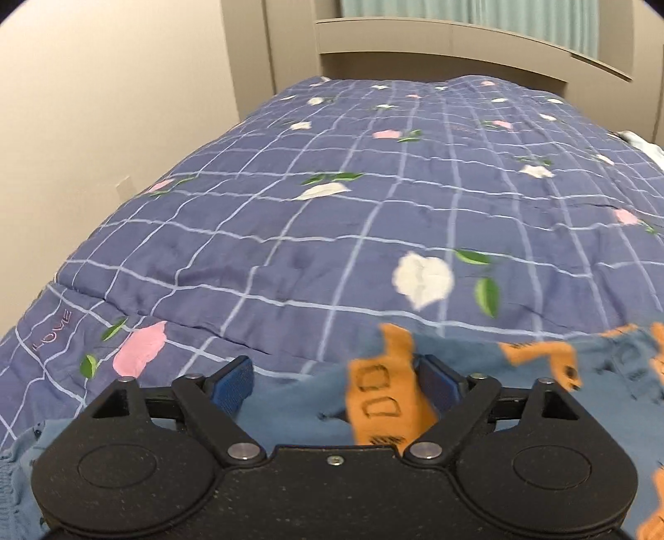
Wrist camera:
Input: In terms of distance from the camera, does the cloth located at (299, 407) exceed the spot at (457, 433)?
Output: Yes.
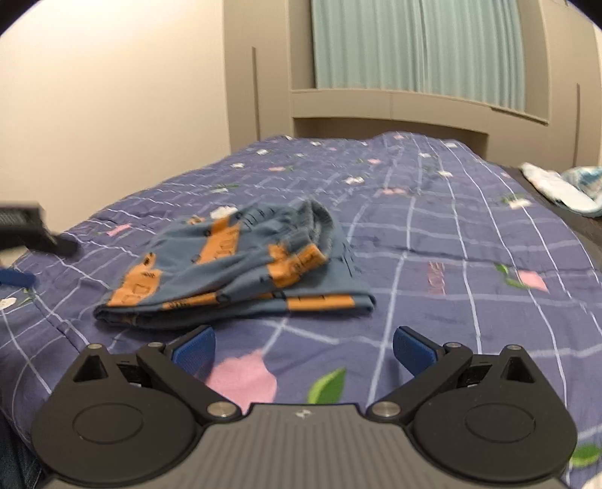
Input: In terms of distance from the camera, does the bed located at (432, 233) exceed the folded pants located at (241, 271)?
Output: Yes.
